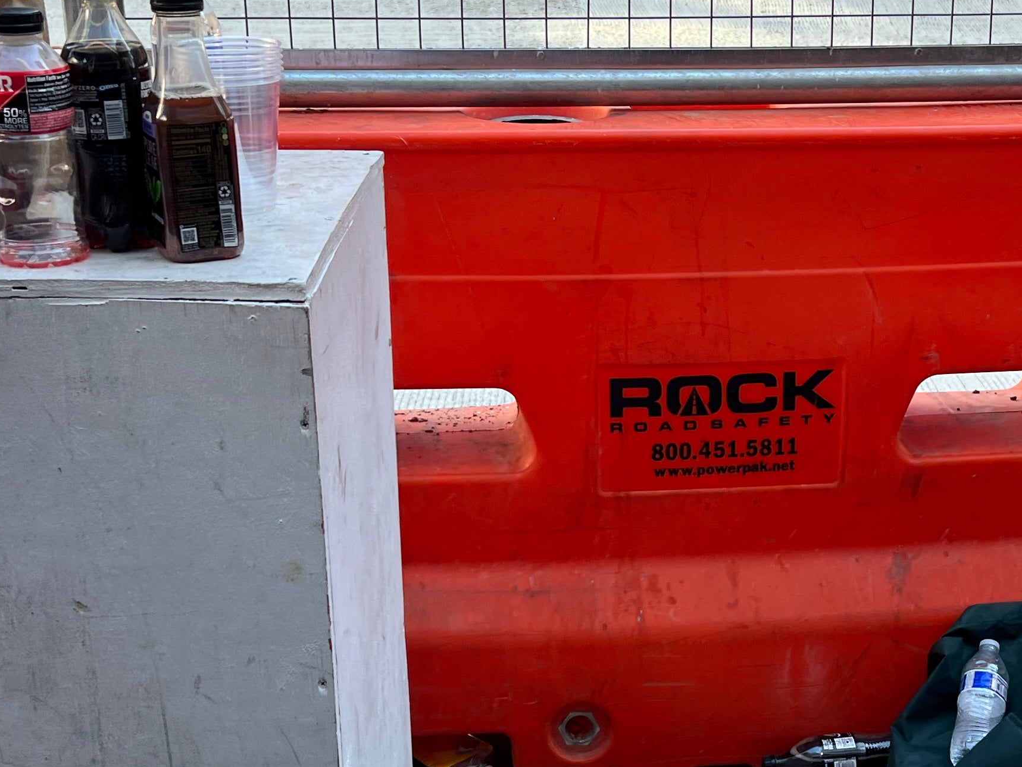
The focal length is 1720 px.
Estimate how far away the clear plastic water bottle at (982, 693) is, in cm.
369.1
